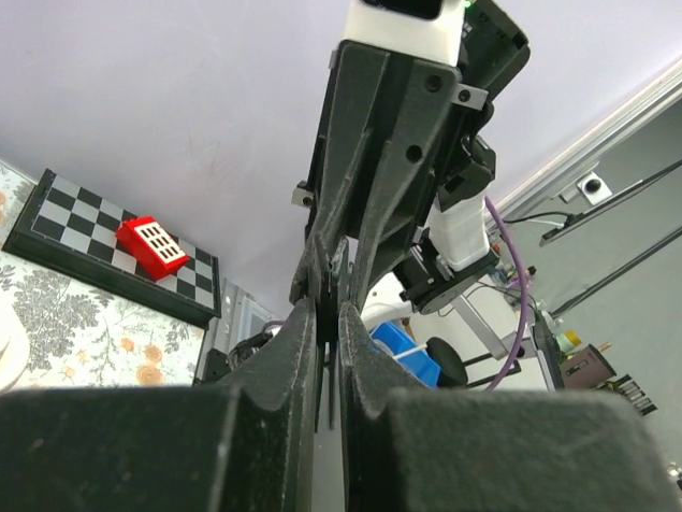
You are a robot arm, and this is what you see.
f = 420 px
true distance the surface at (635,317) to the surface at (577,70): 258.3 cm.
true distance the surface at (598,300) to the surface at (639,51): 255.2 cm.
true distance the surface at (125,144) to the surface at (608,46): 78.0 cm.
the surface at (635,317) or the surface at (577,70) in front: The surface at (577,70).
lens-to-surface at (598,300) distance: 281.2 cm.
the surface at (517,479) distance from viewpoint: 3.0 cm.
camera-to-surface at (639,51) distance: 67.2 cm.
